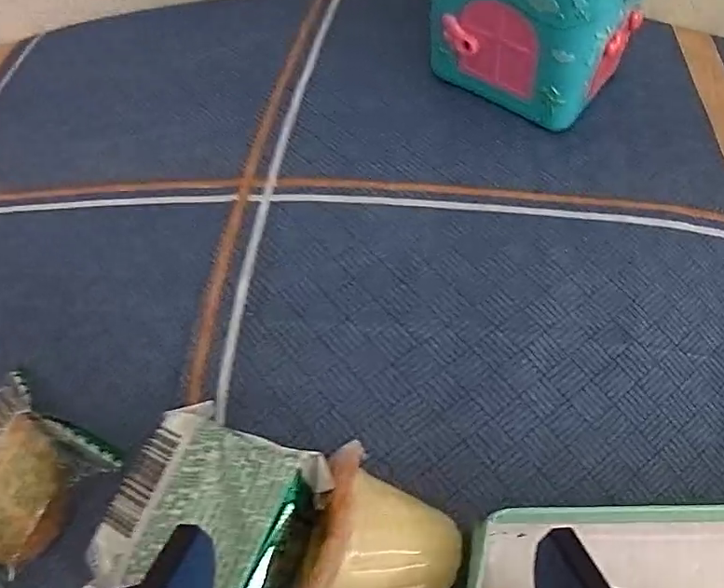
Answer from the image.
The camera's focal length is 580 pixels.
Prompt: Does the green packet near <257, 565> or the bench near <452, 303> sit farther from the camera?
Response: the bench

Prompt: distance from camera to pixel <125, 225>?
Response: 21.5 centimetres

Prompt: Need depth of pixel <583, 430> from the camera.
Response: 16.2 centimetres

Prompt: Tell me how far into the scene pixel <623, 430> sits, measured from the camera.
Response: 16.1 centimetres

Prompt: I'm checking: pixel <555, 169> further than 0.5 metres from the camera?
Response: nope

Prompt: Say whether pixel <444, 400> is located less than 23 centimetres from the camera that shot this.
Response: yep

